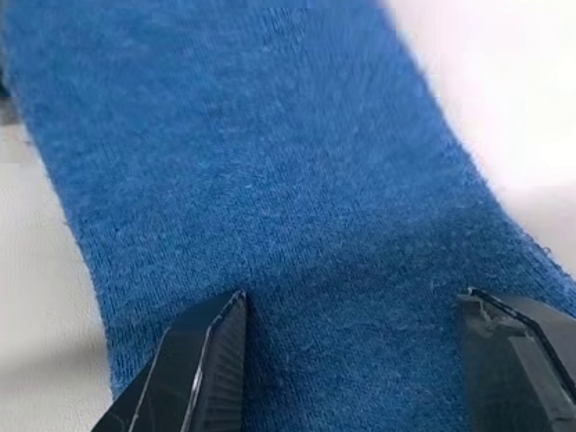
1. Find the distance between the point at 399,83 and the camera. Answer in mm.
123mm
2. What distance is the point at 464,362 from the camera at? Answer in mm.
93mm
3. Where along the depth axis is the point at 225,150, counting from the camera? Answer in mm.
111mm
4. Give an estimate of the distance between the point at 43,212 and the point at 225,150. Answer in mm.
37mm
5. Need depth of the point at 74,272 from the camera. Answer in mm.
103mm
6. How far does the point at 486,150 lie from the point of view of this shot? Answer in mm.
118mm
7. The point at 175,129 is how far from the camera? Answer in mm.
113mm
